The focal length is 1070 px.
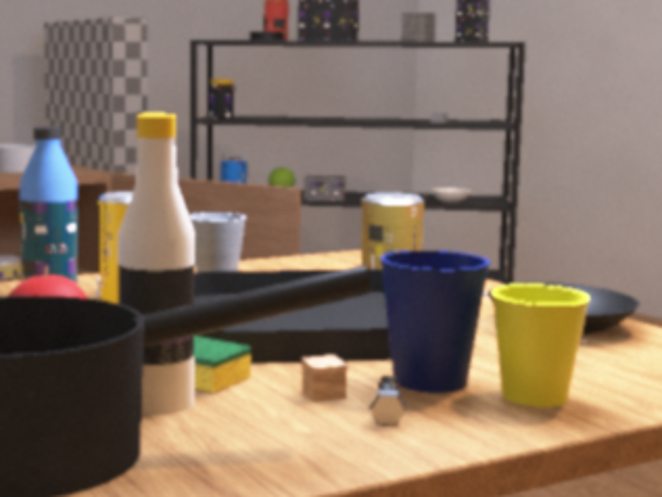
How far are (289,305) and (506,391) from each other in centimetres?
22.8

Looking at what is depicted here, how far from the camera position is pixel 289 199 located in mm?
1890

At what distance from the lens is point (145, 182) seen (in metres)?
0.814

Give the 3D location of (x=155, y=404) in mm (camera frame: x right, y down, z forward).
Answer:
(-137, 121, 829)

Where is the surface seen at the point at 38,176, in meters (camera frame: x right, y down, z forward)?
(-0.320, -0.079, 1.152)

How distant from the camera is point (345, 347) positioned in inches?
39.05

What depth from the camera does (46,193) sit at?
45.35 inches

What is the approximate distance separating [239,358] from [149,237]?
0.523ft

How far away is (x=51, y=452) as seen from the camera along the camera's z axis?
2.169 ft

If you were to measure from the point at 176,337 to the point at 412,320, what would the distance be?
0.748 feet

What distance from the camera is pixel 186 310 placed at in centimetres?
75.2

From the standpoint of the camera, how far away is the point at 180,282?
82.1 centimetres

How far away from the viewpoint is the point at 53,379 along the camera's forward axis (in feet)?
2.142

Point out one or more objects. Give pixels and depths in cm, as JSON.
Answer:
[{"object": "pot", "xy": [53, 397], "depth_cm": 65.5}, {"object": "bottle", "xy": [159, 264], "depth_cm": 81.0}, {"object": "cup", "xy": [218, 241], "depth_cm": 126.1}, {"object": "block", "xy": [324, 379], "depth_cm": 87.6}]

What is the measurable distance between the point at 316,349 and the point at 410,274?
0.147 meters
